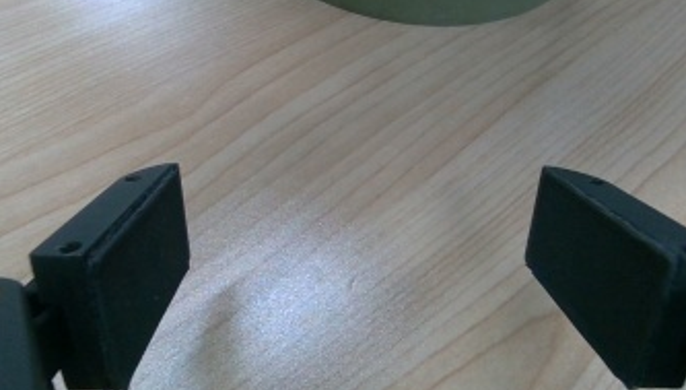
What's farther from the viewpoint: the surface at (666, 265) or the surface at (326, 329)?
a. the surface at (666, 265)
b. the surface at (326, 329)
b
what is distance of the surface at (305, 157) to the camera
a. 30.0 cm
b. 7.3 cm
c. 14.8 cm
d. 3.6 cm
c
how far away is the surface at (437, 265) from the camera in this shot
a. 13.1 cm
b. 7.6 cm
c. 22.5 cm
a
Can you measure the surface at (340, 89) to the surface at (538, 347)?
a. 10.5 cm
b. 2.0 cm
c. 3.4 cm
d. 6.0 cm
a
Work out how far the surface at (340, 89) is from the camera's viewpoint.
a. 16.4 cm
b. 8.6 cm
c. 2.3 cm
d. 4.5 cm
a
How distant is the surface at (303, 254) from the surface at (326, 329)?
a. 4.2 cm
b. 2.3 cm
b
